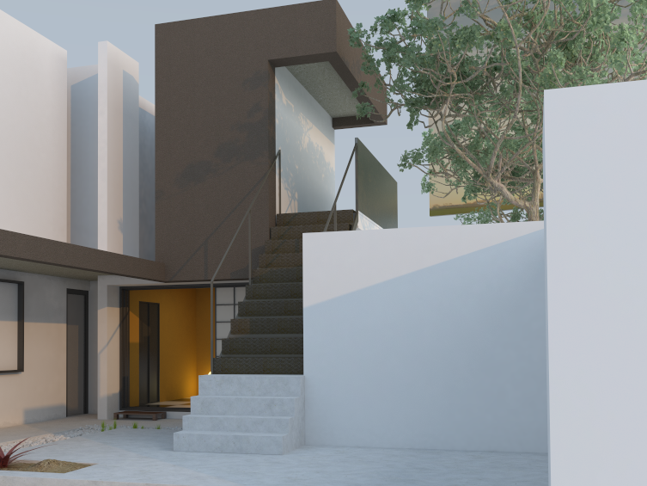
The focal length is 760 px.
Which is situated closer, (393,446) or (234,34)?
(393,446)

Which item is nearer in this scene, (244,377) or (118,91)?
(244,377)

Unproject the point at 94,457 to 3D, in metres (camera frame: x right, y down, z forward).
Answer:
(-2.19, 2.04, 7.04)

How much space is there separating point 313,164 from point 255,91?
229 cm

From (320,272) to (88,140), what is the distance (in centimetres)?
648

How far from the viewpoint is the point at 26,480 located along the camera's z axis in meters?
5.98

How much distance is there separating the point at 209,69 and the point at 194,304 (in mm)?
4998

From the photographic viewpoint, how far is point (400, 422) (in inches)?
299

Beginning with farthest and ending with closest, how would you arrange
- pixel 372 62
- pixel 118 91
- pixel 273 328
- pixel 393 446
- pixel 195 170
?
pixel 118 91 → pixel 195 170 → pixel 372 62 → pixel 273 328 → pixel 393 446

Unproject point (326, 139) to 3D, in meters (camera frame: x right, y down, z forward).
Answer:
(0.04, -1.81, 13.71)

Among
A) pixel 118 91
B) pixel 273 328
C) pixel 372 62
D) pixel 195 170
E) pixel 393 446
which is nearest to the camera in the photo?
pixel 393 446

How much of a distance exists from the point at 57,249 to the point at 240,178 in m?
3.08

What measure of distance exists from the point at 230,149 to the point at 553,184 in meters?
7.70

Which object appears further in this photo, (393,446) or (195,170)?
(195,170)

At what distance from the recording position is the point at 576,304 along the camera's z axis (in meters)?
3.48

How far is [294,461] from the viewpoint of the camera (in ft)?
22.1

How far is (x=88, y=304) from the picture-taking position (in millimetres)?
12439

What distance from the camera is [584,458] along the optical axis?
339 centimetres

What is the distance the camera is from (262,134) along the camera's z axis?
35.2 ft

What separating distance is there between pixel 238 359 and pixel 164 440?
1223 mm

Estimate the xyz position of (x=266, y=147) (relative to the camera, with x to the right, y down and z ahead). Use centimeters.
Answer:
(-79, -131, 1069)

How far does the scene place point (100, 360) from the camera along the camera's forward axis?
11.4 meters

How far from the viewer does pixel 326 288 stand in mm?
7993
